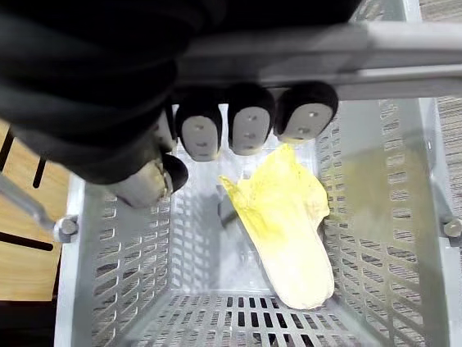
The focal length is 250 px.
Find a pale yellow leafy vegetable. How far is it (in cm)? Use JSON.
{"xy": [281, 203], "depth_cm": 28.2}
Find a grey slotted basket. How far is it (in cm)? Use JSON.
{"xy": [170, 275], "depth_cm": 32.2}
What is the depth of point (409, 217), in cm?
15.1
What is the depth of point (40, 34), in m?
0.04
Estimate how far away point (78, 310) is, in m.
0.17
